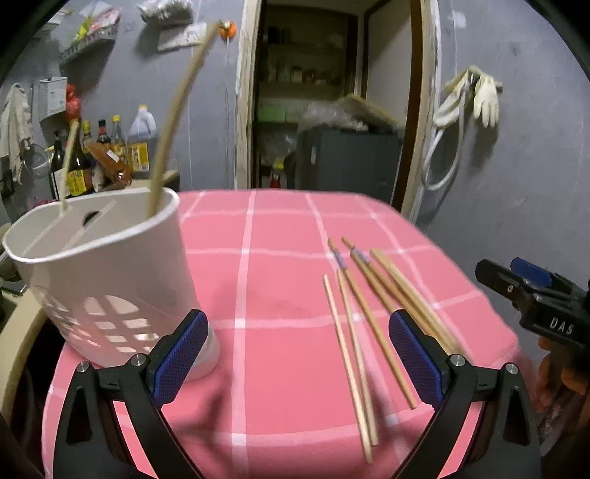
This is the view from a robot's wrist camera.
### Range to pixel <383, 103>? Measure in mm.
About 1256 mm.

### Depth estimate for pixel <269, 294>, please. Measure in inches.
About 8.6 in.

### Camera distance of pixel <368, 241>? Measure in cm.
About 31.7 cm.

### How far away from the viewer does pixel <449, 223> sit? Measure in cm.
About 79.6 cm.

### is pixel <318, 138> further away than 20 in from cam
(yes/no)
Yes.

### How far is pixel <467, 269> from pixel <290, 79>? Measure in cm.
About 191.1 cm.

